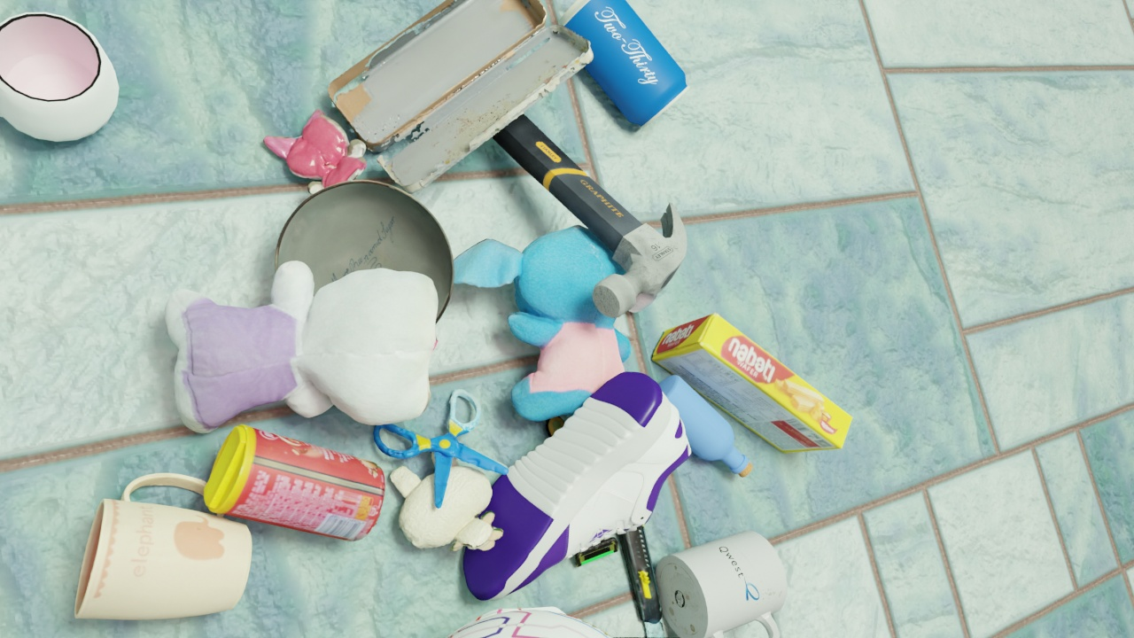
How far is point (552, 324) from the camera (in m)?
0.723
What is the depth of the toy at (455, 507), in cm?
70.8
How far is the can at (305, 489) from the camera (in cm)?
63.9
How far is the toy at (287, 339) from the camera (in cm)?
64.4
